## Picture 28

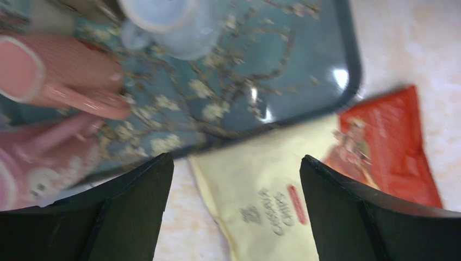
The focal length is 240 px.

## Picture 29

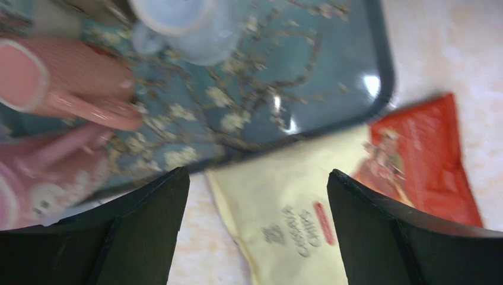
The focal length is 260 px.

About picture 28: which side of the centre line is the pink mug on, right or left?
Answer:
left
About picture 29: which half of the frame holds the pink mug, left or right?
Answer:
left
